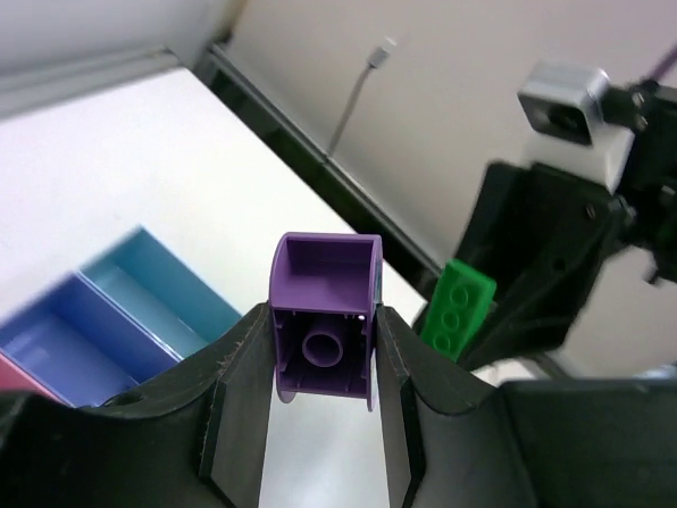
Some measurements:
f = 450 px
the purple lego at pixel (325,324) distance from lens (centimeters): 13.8
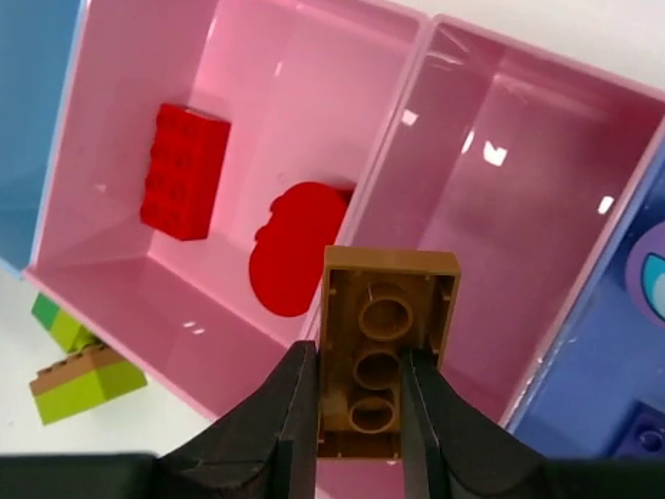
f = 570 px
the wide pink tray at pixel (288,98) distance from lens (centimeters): 27.7
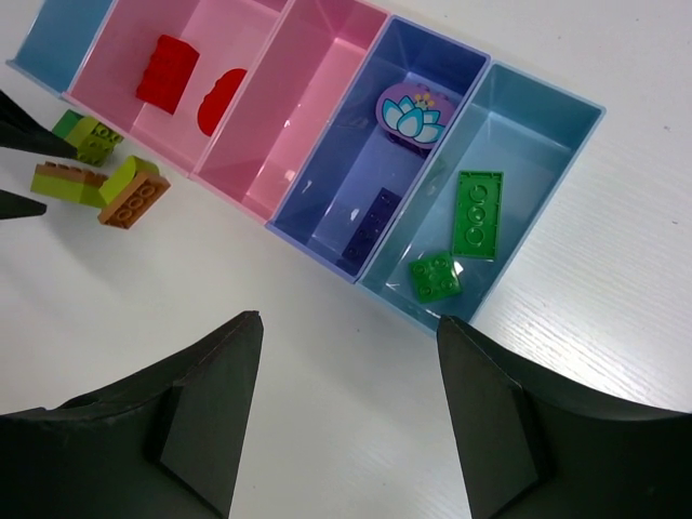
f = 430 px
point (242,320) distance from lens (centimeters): 13.6
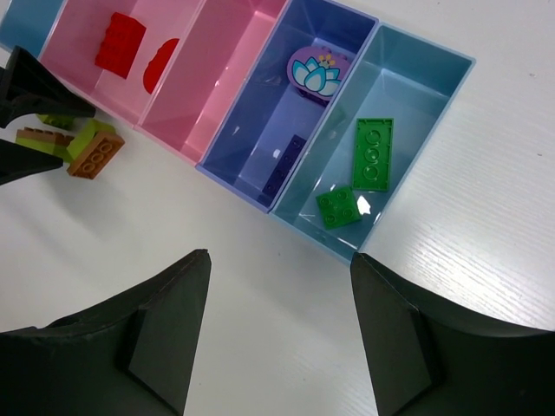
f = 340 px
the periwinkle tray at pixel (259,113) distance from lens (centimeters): 32.0
